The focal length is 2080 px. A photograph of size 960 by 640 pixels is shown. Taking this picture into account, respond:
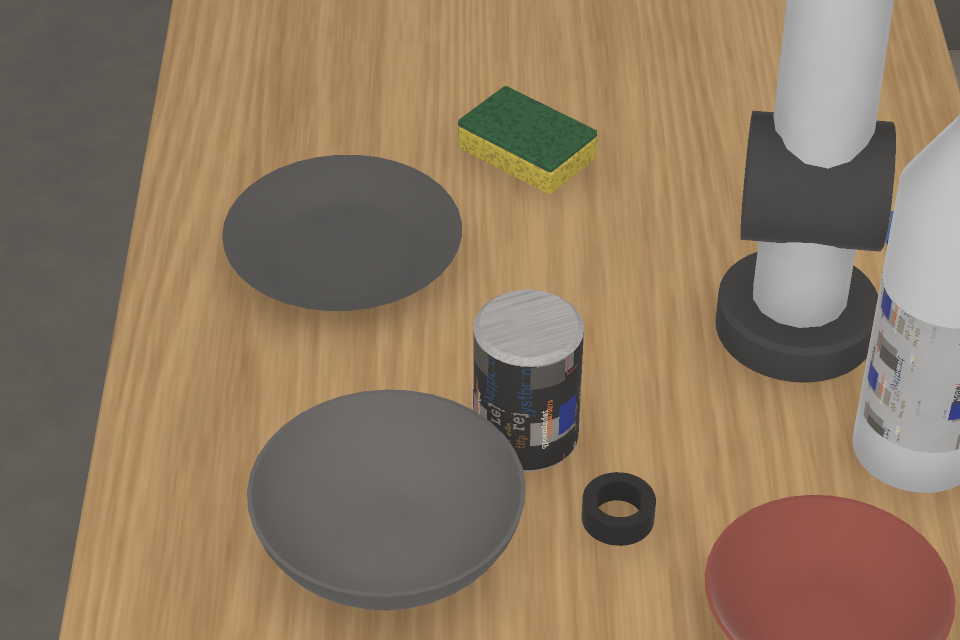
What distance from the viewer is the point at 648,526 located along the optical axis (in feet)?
4.576

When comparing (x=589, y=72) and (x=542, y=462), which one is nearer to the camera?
(x=542, y=462)

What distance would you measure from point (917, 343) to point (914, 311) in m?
0.025

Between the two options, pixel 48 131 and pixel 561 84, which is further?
pixel 48 131

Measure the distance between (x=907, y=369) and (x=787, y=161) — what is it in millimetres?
164

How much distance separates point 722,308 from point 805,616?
0.873 feet

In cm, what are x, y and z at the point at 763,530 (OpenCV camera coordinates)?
(18.7, 13.9, 137.2)

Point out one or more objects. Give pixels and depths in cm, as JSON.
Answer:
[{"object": "bowl", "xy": [386, 498], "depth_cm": 141.9}, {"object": "sponge", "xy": [527, 139], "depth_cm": 166.6}]

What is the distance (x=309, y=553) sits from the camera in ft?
4.517

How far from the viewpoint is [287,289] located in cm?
156.0

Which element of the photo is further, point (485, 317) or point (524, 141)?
point (524, 141)

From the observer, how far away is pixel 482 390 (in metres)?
1.407

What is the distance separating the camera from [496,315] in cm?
139.7

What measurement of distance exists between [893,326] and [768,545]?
0.166 metres

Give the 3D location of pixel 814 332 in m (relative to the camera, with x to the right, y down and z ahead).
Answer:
(0.240, 0.009, 1.495)

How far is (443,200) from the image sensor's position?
64.02 inches

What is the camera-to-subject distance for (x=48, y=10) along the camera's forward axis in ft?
10.461

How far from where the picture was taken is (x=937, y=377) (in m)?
1.355
